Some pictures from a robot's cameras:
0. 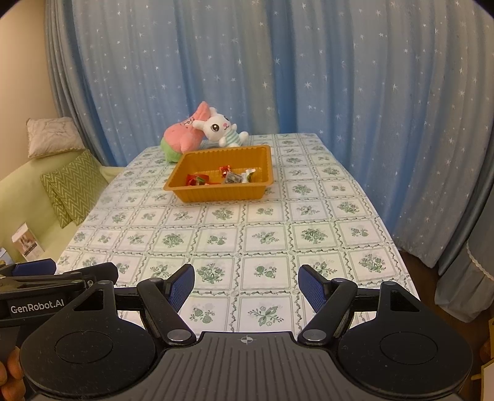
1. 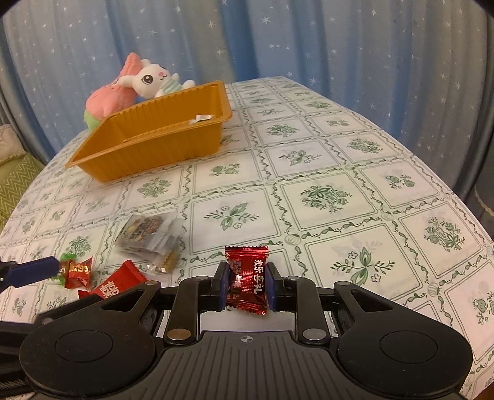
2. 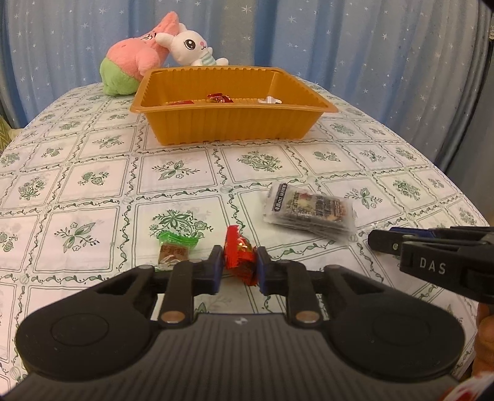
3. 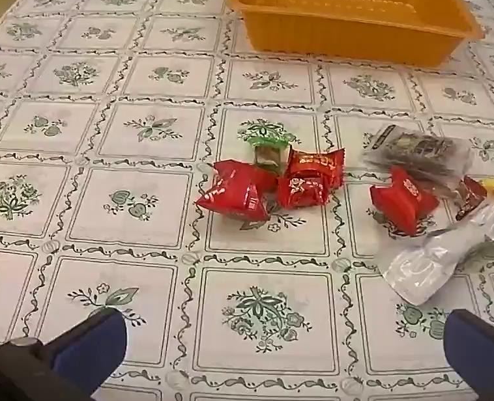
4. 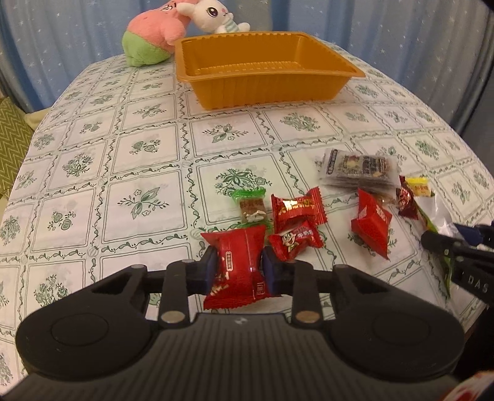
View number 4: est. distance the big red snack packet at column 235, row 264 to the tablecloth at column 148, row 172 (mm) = 154
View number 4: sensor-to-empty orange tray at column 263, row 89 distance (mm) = 286
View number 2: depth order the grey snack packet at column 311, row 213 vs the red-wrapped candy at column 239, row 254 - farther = grey snack packet
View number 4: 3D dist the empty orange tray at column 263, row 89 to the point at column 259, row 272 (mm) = 244
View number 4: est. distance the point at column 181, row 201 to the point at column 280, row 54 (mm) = 381
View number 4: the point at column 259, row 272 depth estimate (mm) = 132
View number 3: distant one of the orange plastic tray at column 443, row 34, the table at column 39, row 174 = orange plastic tray
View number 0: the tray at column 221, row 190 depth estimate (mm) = 555
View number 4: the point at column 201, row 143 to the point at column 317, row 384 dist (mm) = 257
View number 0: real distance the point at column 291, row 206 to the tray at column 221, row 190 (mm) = 174
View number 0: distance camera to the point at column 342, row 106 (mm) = 894
